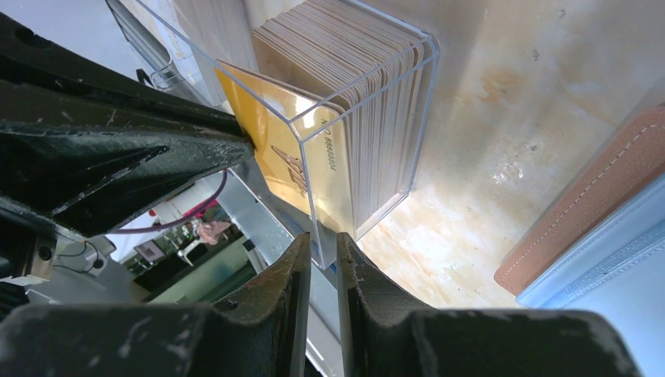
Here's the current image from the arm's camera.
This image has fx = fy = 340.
Operator: Tell me how far into the scene the point at 509,280 sits, measured from the camera.
[A] 151 millimeters [B] 74 millimeters
Robot: [A] 151 millimeters
Operator: Say the depth of the point at 171,78.
[A] 339 millimeters [B] 235 millimeters [C] 163 millimeters [D] 489 millimeters
Robot: [D] 489 millimeters
Operator: What's the range from the camera to the point at 188,118?
[A] 136 millimeters [B] 87 millimeters [C] 338 millimeters [D] 215 millimeters
Robot: [A] 136 millimeters
Operator: Along the viewing direction, how far away is the point at 329,133?
[A] 107 millimeters [B] 61 millimeters
Robot: [A] 107 millimeters
Operator: what's the real distance the point at 329,133 to the point at 188,118
[A] 45 millimeters [B] 65 millimeters
Robot: [B] 65 millimeters
Operator: What distance is the point at 523,236 from the camera at?
[A] 78 millimeters [B] 137 millimeters [C] 240 millimeters
Robot: [B] 137 millimeters
